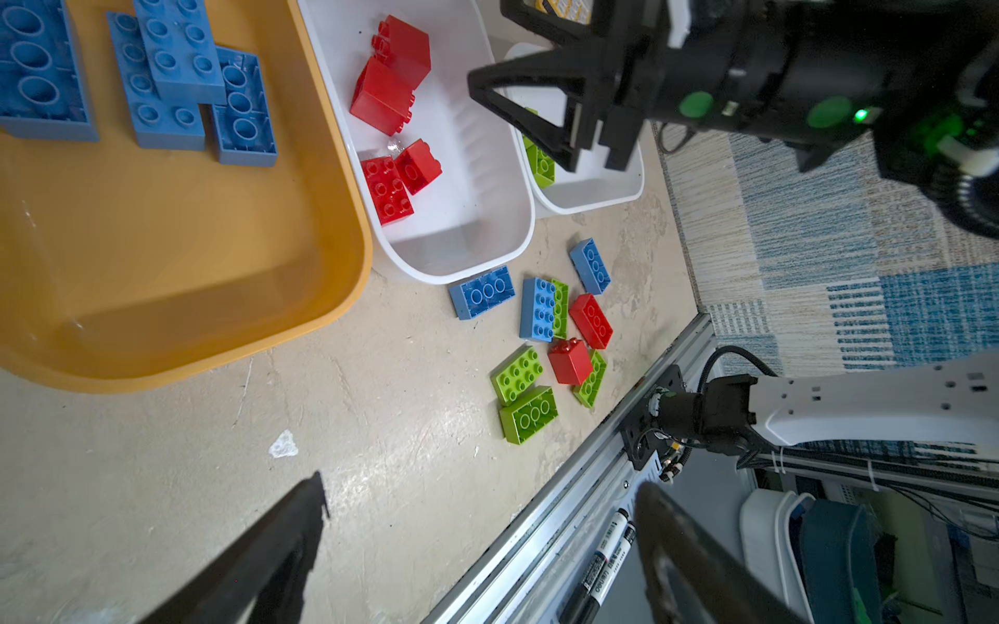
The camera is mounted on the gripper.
Determine whether the yellow container near (175,261) is positioned to the right of the gripper in the frame. Yes or no? -> no
Are my fingertips within 80 cm of the lime green lego near (584,391)? Yes or no? -> yes
Quick check: fingertips to the yellow container near (175,261), along the approach axis, how far? -> approx. 14.0 cm
Tell me the along-axis distance from the gripper's tips to the lime green studded plastic brick near (532,412). -> approx. 21.8 cm
Align with the red lego near (588,315): left or right? -> right
Check whether the lime green studded plastic brick near (532,412) lies right of the TCP. Yes or no? -> yes
